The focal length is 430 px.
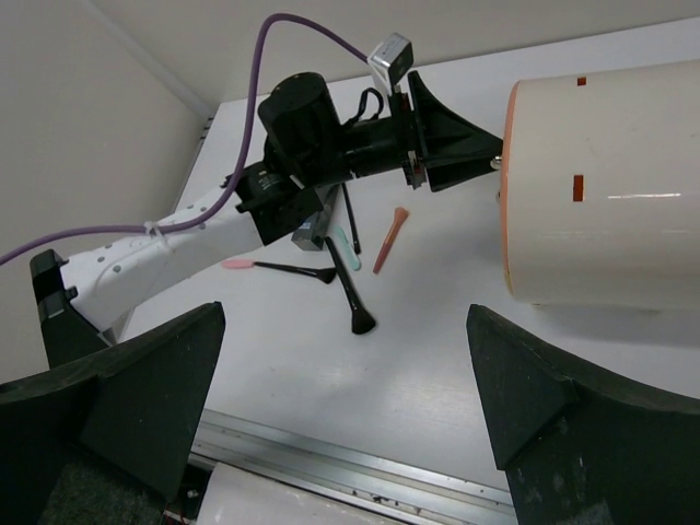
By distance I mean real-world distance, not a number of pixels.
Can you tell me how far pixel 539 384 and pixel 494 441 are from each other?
0.132 ft

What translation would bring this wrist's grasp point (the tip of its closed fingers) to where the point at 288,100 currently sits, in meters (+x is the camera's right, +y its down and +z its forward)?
(-0.060, -0.166, 0.246)

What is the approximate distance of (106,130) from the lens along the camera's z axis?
888mm

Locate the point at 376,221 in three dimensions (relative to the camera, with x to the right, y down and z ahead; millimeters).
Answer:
(28, -63, 720)

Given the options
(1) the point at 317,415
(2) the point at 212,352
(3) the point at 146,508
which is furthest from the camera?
(1) the point at 317,415

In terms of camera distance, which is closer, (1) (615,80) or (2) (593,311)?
(1) (615,80)

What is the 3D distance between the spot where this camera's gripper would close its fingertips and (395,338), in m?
0.48

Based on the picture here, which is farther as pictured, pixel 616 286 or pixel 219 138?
pixel 219 138

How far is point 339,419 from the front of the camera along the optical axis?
0.61 m

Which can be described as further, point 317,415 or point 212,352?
point 317,415

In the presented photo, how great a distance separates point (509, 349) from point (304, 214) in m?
0.38

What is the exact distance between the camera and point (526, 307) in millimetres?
561

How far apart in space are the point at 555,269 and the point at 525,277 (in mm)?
27

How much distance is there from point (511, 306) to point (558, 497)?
0.52 m

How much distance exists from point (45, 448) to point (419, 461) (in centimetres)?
53.9

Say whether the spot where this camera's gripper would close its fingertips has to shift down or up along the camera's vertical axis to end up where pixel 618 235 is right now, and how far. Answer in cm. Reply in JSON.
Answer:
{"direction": "up", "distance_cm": 3.8}

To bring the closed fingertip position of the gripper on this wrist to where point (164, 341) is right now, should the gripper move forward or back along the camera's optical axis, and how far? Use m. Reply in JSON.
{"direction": "back", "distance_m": 0.044}

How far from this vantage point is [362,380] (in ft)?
2.02

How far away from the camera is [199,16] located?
0.84 m

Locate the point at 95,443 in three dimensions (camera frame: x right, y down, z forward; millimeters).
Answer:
(-49, 34, 79)

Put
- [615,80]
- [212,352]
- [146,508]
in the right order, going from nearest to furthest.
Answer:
[146,508] → [212,352] → [615,80]

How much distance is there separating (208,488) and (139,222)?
0.60 meters

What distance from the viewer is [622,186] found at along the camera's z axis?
0.33m

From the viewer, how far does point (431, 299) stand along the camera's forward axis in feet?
2.04

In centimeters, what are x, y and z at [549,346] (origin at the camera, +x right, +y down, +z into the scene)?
(4.6, 2.1, 10.3)

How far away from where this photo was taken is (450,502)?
1.671 feet

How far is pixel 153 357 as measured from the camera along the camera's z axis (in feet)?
0.33
